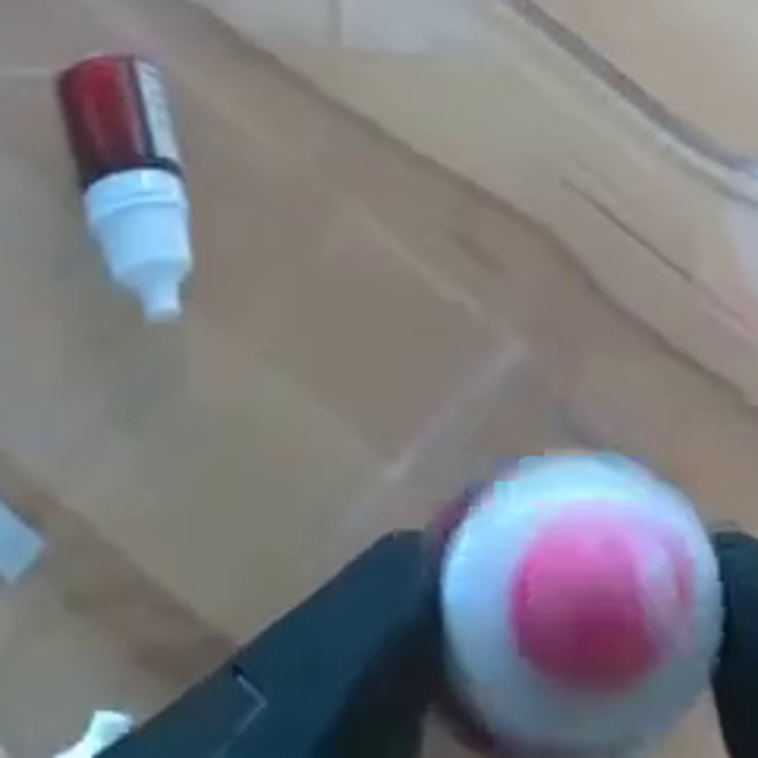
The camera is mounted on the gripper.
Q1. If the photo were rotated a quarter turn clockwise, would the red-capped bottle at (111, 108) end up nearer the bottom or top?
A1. top

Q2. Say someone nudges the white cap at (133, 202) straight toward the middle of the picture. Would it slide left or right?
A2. right

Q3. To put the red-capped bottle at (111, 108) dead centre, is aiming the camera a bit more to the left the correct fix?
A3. yes

